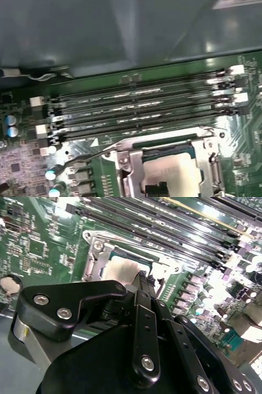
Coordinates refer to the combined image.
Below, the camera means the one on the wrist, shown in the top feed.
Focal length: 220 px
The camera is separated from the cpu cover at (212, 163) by 16.8 cm.
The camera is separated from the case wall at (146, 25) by 8.3 cm.
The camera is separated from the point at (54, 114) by 16.7 cm.
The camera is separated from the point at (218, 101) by 17.0 cm.
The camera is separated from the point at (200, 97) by 17.1 cm.
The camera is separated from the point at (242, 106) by 15.7 cm.
